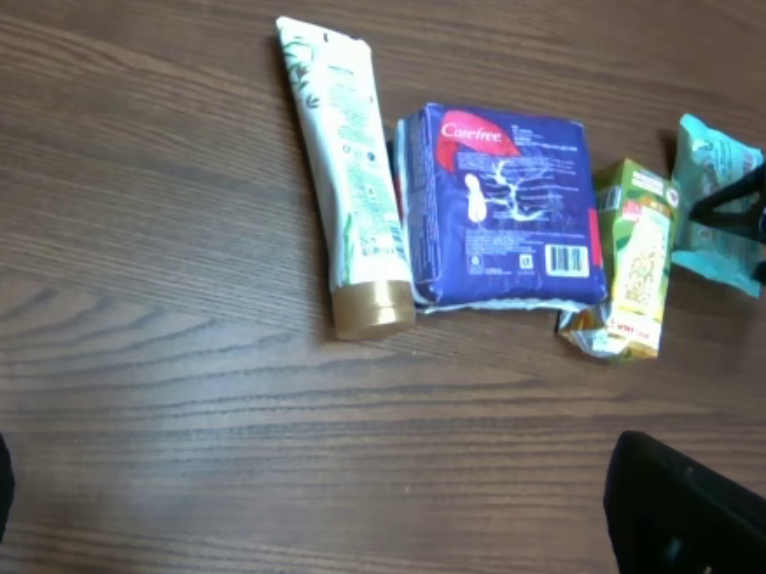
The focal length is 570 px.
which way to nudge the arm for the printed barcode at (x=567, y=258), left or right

right

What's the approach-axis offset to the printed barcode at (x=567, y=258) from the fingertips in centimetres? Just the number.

24.5

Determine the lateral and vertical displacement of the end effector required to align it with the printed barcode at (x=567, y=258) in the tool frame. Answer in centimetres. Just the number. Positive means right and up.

16.6, -8.0

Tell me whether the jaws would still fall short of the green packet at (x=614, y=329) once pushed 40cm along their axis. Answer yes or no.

No

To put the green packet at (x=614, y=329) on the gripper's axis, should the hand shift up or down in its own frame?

down

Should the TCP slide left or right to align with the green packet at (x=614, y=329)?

right

